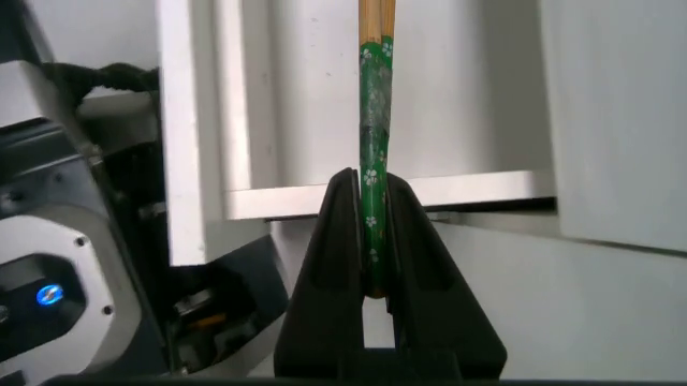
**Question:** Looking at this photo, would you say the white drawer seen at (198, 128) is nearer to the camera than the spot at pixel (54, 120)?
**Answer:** yes

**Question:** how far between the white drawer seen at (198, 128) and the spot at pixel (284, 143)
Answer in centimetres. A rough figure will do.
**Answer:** 15 centimetres

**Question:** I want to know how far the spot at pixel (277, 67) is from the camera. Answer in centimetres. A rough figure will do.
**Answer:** 36 centimetres

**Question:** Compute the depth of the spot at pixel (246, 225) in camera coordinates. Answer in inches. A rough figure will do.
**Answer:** 10 inches

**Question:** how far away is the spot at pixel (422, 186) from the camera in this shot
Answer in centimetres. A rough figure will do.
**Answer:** 24 centimetres

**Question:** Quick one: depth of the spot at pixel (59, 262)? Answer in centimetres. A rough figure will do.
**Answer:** 29 centimetres

